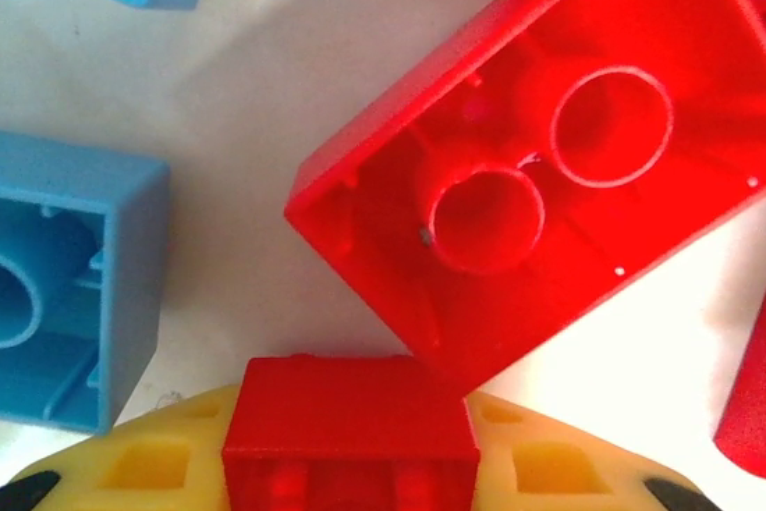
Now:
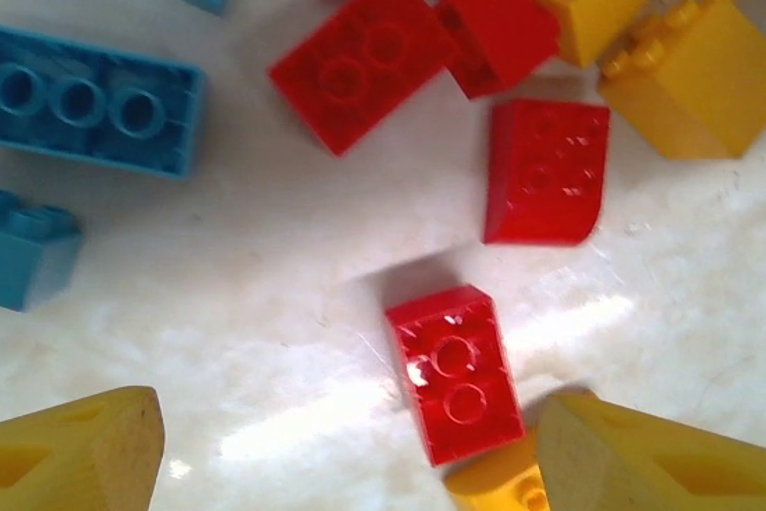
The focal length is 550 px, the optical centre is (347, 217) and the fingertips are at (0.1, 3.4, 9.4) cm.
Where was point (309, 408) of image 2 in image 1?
out of view
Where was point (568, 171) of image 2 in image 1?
out of view
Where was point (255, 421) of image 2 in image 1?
out of view
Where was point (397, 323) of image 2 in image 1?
out of view
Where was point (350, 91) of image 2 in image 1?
[501, 245]
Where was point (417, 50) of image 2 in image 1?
[697, 135]
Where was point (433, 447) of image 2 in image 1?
out of view
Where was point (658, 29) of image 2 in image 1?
out of view
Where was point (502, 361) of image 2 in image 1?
out of view
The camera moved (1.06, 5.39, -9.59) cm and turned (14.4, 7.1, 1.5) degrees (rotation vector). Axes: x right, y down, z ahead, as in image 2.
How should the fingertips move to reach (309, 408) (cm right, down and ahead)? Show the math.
Match in image 1: out of view, so can't triangulate
Estimated depth ≈ 18.8 cm
Right of the camera = (x - centre x) · depth / focal length = (309 - 347) · 18.8 / 550 = -1.3 cm
Down from the camera = (y - centre y) · depth / focal length = (408 - 217) · 18.8 / 550 = 6.5 cm
Offset = (right, down, depth) - fingertips = (-1.3, 6.5, 18.8) - (0.1, 3.4, 9.4) = (-1.4, 3.1, 9.4) cm
Between the fingers? no
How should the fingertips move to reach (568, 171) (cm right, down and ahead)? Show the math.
Match in image 1: out of view, so can't triangulate
Estimated depth ≈ 17.0 cm
Right of the camera = (x - centre x) · depth / focal length = (568 - 347) · 17.0 / 550 = 6.8 cm
Down from the camera = (y - centre y) · depth / focal length = (171 - 217) · 17.0 / 550 = -1.4 cm
Offset = (right, down, depth) - fingertips = (6.8, -1.4, 17.0) - (0.1, 3.4, 9.4) = (6.7, -4.8, 7.6) cm
Between the fingers? no
